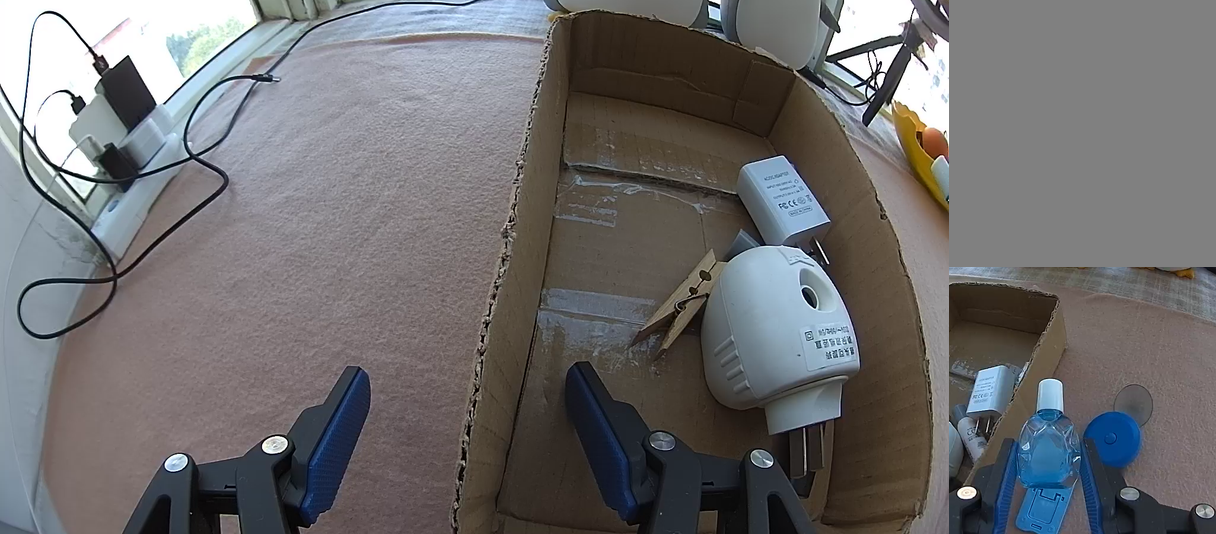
farther from camera: the small eye-drop bottle seen at (1048, 452) or the thin dark translucent disc seen at (1134, 401)? thin dark translucent disc
I'd like to know how much farther the spot at pixel (1179, 397) is than the small white tube seen at (971, 435) from where the camera is. (in centimeters) Digits only. 3.8
Need depth of the spot at pixel (1097, 411) from the camera. (in centimeters) Digits only. 23.6
